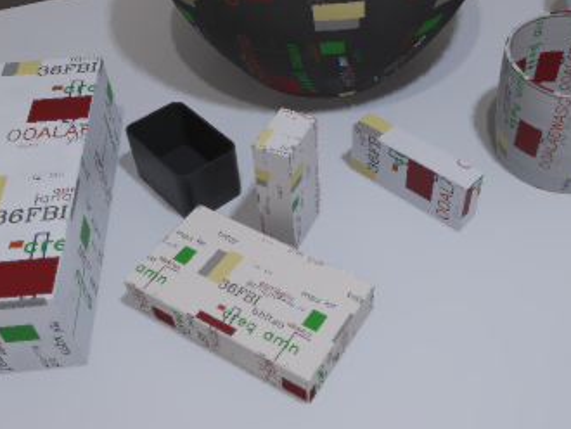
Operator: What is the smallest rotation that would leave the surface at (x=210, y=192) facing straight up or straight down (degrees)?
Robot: 90
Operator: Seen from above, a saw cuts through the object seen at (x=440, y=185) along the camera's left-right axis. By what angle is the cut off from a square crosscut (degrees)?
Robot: 42
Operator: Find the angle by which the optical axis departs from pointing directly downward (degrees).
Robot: 43
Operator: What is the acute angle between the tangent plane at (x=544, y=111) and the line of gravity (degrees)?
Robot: 2
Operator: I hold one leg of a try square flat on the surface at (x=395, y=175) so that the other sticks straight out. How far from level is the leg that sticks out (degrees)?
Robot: 0
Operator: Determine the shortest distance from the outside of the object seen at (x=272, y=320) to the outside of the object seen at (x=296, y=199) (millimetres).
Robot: 10
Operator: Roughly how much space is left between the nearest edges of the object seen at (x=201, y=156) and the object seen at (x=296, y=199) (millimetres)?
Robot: 32
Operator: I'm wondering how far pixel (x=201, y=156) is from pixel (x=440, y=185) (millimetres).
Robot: 160
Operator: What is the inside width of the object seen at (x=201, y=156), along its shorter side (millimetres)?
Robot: 39
